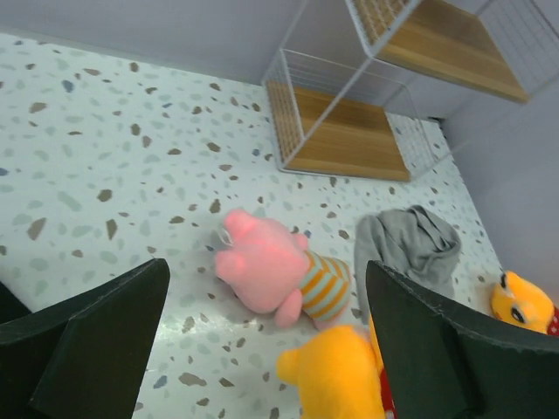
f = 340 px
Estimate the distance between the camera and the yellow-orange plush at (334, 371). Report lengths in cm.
27.9 cm
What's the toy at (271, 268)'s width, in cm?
16.2 cm
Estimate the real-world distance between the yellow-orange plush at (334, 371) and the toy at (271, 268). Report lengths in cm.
14.0 cm
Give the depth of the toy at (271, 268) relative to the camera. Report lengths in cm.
38.8 cm
